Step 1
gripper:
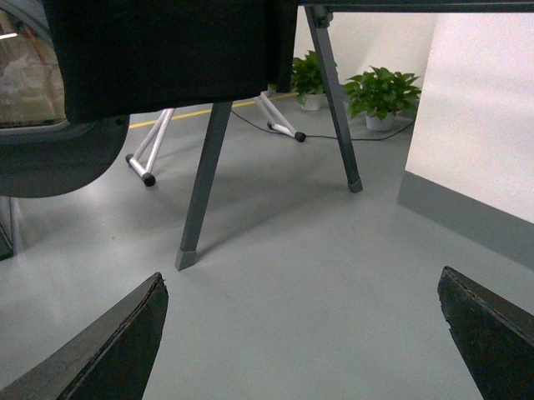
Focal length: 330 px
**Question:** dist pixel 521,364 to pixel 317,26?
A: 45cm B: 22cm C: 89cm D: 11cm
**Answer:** C

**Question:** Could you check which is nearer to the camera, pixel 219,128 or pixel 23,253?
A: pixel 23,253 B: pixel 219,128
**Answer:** B

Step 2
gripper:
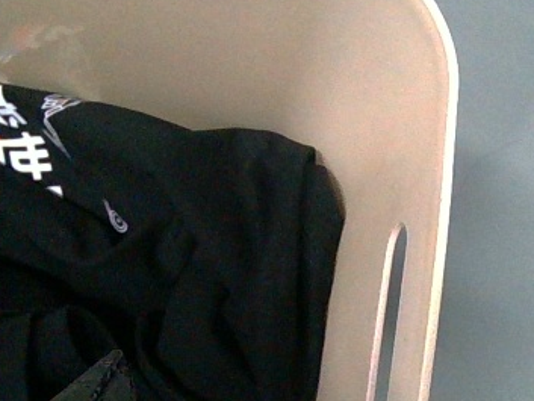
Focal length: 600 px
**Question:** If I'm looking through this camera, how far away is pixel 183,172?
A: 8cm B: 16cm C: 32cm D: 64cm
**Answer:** C

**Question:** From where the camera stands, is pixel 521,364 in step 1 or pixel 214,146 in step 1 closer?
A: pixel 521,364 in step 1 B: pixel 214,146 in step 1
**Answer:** A

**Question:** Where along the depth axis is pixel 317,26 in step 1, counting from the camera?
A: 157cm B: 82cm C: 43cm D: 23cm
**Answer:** B

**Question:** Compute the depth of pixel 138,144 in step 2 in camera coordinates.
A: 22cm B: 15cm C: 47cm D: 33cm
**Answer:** D

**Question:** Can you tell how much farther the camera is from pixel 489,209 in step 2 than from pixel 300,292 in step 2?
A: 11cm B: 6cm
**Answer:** A

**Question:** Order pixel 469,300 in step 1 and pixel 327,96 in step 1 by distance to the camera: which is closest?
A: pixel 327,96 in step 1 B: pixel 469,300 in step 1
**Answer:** B

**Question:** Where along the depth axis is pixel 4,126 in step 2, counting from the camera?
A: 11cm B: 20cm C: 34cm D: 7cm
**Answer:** C

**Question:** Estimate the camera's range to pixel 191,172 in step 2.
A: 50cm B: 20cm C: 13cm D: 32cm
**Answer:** D

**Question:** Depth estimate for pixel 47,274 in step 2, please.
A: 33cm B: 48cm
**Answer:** A

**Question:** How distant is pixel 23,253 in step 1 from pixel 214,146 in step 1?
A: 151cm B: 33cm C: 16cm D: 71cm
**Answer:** D

